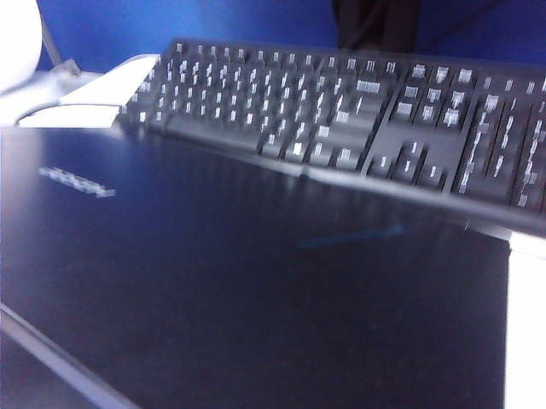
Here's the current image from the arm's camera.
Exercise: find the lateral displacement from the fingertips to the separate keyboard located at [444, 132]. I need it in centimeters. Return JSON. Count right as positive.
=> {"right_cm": 14.0}
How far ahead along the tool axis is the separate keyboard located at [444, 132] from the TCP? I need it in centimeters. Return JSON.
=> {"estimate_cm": 24.1}
